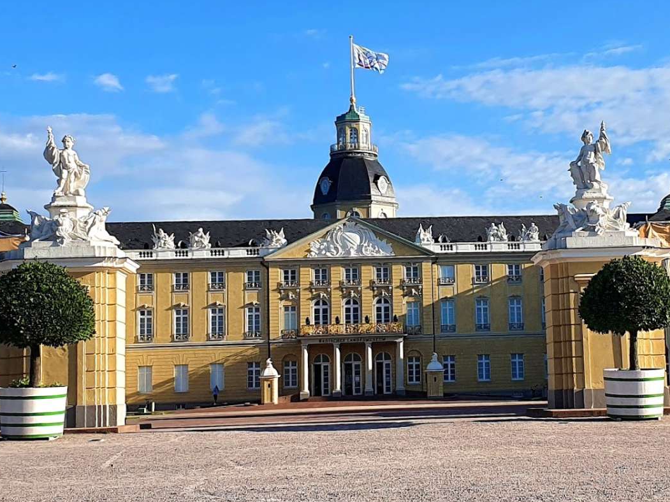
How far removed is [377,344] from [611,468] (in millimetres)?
46336

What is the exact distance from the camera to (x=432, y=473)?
12797 mm

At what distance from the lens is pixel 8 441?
20039mm

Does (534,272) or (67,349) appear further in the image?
(534,272)

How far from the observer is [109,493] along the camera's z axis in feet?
38.5

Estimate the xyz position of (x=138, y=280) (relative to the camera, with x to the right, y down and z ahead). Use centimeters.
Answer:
(-1102, 166, 5921)

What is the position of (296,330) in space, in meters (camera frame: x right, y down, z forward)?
(-2.17, 4.47, 58.88)

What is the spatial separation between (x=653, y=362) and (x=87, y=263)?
12379 millimetres

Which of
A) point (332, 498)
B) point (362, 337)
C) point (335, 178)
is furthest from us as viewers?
point (335, 178)

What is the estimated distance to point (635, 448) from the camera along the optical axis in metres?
15.0

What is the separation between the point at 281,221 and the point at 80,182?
40.5m

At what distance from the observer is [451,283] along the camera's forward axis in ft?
194

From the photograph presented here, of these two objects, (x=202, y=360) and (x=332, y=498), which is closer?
(x=332, y=498)

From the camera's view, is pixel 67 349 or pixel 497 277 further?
pixel 497 277

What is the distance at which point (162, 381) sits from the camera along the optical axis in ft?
192

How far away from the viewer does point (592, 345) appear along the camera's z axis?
22860 millimetres

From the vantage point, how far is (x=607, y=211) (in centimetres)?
2313

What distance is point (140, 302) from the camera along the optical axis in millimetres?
59015

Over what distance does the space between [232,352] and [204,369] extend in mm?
1814

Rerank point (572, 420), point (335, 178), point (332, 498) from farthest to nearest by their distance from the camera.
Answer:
point (335, 178)
point (572, 420)
point (332, 498)

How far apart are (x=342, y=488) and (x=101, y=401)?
12.0 meters

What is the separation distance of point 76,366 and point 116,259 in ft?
7.90

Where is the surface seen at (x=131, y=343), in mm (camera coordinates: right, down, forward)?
(-11411, 5189, 58982)
